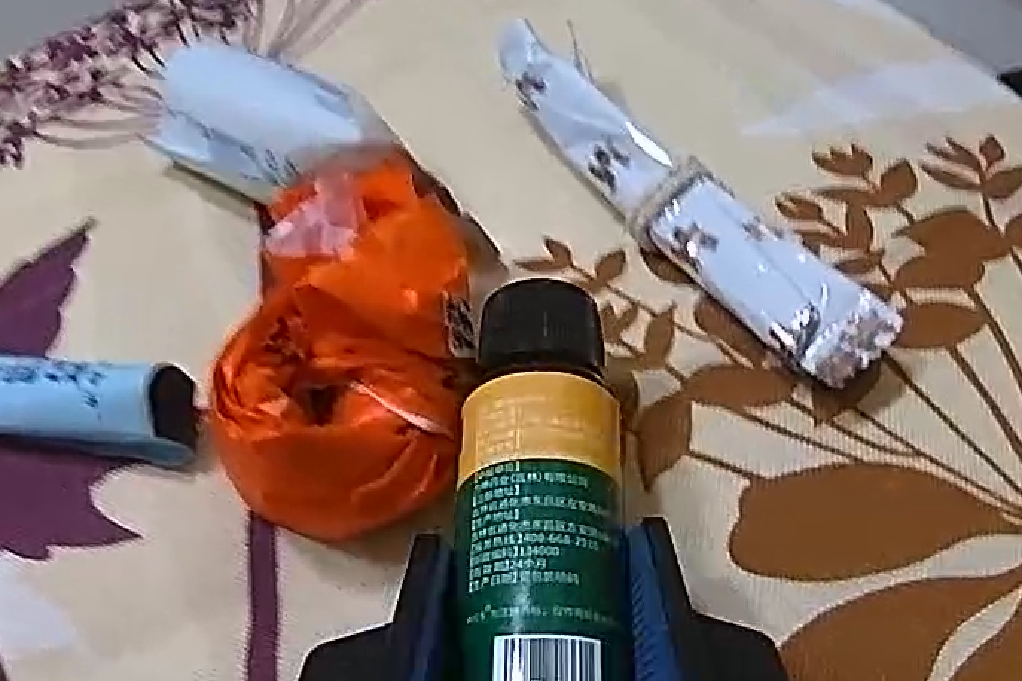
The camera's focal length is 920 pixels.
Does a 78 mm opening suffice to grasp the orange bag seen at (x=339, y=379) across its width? yes
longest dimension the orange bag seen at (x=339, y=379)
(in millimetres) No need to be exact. 60 mm
